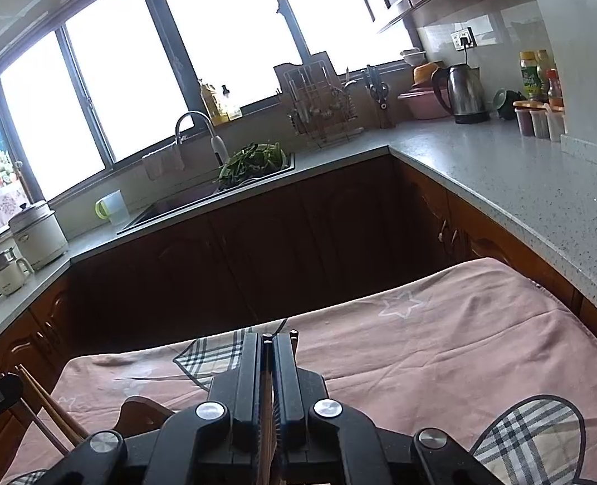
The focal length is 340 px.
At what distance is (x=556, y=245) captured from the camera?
35.3 centimetres

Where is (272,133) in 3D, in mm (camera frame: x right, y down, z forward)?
(-121, -540, 1647)

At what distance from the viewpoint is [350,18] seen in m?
1.61

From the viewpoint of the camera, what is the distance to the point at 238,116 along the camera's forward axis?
167.5 cm

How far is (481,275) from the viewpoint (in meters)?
0.43

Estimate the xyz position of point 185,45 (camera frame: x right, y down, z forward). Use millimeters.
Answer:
(-612, -1137, 1651)

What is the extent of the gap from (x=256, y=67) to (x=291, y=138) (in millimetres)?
499

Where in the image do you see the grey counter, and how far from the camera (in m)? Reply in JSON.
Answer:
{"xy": [533, 183], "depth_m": 0.527}

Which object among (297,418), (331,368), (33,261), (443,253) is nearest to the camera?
(297,418)

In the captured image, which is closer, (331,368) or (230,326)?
(331,368)

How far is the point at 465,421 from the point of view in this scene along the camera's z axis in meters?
0.26

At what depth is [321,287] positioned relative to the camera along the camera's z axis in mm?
1370

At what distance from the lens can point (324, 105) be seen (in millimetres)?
1446

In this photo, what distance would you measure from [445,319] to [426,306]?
0.132 ft

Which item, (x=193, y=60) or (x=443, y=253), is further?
(x=193, y=60)

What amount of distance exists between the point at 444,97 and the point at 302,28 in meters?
0.94

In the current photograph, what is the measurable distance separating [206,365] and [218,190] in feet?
3.47

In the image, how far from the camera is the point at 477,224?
625 mm
